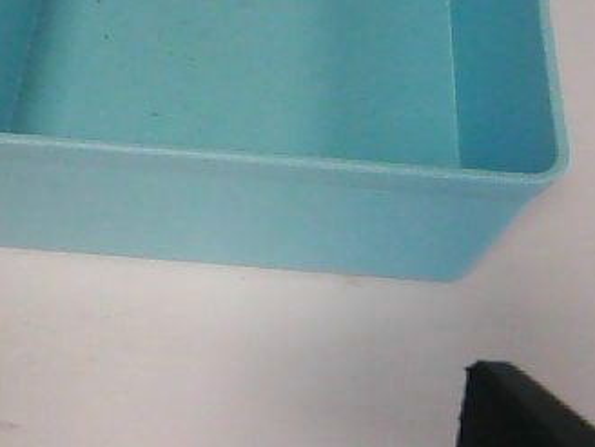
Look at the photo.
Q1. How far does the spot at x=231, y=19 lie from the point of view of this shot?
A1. 46.3 centimeters

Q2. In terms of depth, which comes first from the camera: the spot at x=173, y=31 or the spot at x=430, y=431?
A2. the spot at x=430, y=431

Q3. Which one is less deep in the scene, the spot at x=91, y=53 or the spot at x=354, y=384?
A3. the spot at x=354, y=384

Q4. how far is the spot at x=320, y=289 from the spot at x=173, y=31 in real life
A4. 15.7 centimeters

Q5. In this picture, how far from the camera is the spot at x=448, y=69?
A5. 45.9 centimeters

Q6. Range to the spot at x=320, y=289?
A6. 40.5 centimeters

